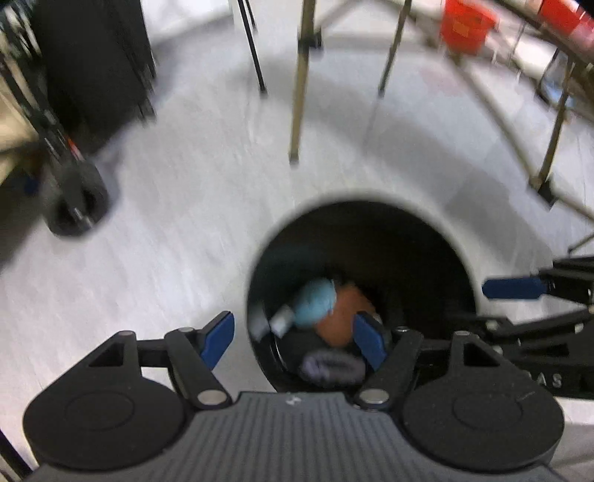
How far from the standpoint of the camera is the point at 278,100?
27.77 inches

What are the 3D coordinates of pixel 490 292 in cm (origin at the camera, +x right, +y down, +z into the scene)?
(16.0, 3.6, 18.1)

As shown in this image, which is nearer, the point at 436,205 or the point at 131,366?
the point at 131,366

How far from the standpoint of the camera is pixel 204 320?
1.556 feet

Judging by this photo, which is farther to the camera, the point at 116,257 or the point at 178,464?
the point at 116,257

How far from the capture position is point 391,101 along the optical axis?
2.390 feet

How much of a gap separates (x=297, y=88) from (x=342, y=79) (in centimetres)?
44.8

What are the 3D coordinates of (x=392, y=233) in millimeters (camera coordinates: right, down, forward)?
(114, -18, 304)

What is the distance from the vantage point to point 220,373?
0.440 m

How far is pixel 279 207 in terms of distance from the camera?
56.8 cm

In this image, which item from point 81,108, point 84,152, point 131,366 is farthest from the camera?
point 84,152

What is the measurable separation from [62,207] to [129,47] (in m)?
0.417

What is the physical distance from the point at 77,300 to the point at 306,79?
647 millimetres

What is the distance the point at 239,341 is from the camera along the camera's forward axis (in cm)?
46.3

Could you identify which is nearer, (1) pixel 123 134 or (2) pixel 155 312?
(2) pixel 155 312

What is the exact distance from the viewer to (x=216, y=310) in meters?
0.483

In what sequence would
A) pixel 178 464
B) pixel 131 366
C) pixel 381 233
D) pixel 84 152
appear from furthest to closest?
pixel 84 152, pixel 381 233, pixel 131 366, pixel 178 464

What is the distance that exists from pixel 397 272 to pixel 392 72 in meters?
0.828

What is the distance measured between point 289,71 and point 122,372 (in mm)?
937

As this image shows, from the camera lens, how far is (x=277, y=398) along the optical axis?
2.39 inches

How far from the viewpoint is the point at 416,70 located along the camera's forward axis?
82.7 cm

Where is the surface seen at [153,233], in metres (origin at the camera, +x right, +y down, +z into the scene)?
(-0.300, -0.032, 0.536)

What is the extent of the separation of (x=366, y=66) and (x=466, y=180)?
535mm
